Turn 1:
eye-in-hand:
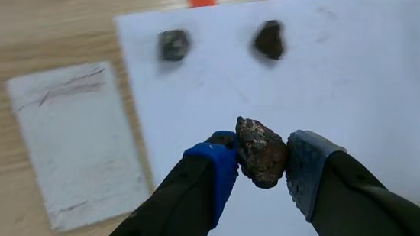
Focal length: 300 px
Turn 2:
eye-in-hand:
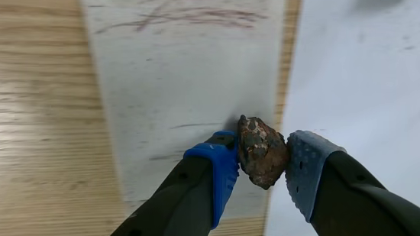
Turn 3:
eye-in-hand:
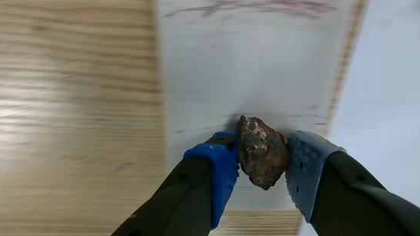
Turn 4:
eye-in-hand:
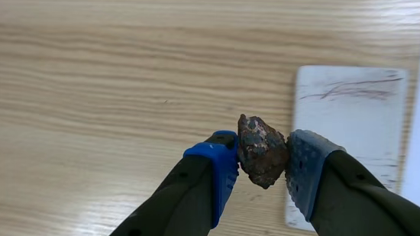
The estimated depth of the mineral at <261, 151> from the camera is 125 mm.
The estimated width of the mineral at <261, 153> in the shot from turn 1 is 22 mm.
